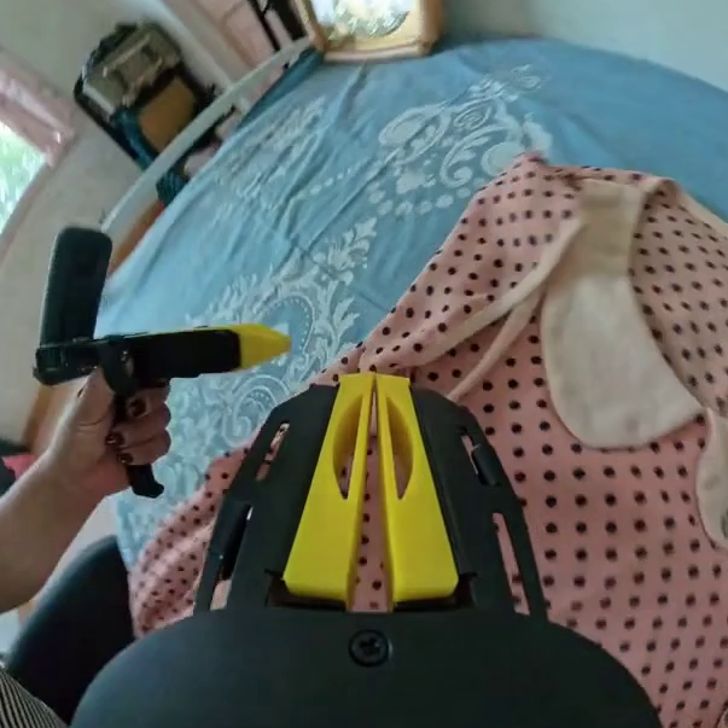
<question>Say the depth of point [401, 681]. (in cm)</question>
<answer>3.6</answer>
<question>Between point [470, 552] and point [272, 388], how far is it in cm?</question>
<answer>32.3</answer>
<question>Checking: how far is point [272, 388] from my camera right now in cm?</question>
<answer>36.0</answer>
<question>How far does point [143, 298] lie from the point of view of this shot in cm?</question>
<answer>62.7</answer>
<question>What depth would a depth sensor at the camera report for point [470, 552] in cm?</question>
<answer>6.2</answer>
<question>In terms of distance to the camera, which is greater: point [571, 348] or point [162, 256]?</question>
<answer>point [162, 256]</answer>
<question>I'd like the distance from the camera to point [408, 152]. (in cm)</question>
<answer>41.9</answer>
